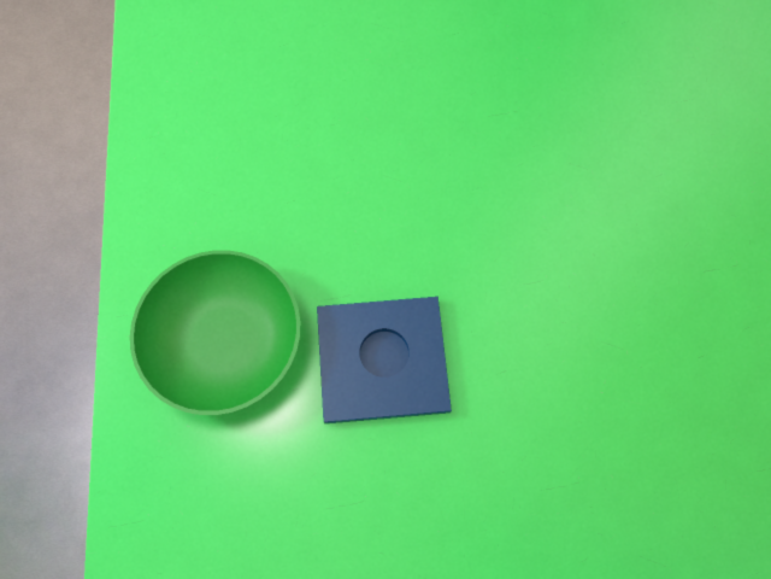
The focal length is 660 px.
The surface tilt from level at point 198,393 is 41 deg.
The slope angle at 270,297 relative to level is 42 deg.
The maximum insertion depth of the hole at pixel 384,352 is 1.1 centimeters.
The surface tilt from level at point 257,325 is 0 deg.
